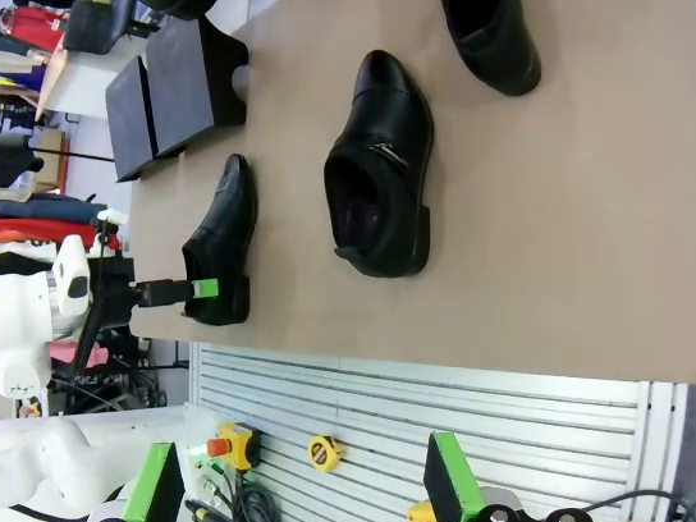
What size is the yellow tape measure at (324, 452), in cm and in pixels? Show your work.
Real span ~ 6.1 cm
Edges: (324, 436), (324, 471)
Apparent span = 471 - 436 = 35 px
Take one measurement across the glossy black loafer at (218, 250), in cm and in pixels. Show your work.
Real span ~ 26.0 cm
Edges: (213, 324), (225, 163)
Apparent span = sqrt((225 - 213)**2 + (324 - 163)**2) = 161 px
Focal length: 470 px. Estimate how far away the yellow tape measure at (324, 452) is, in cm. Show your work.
Distance = focal length * real span / apparent span = 470 * 6.1 / 35 = 81.9 cm
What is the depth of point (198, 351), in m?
1.131
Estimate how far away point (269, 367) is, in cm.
91.4
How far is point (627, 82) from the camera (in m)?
0.300
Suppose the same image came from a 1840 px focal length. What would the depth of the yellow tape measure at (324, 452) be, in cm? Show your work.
Distance = focal length * real span / apparent span = 1840 * 6.1 / 35 = 320.7 cm
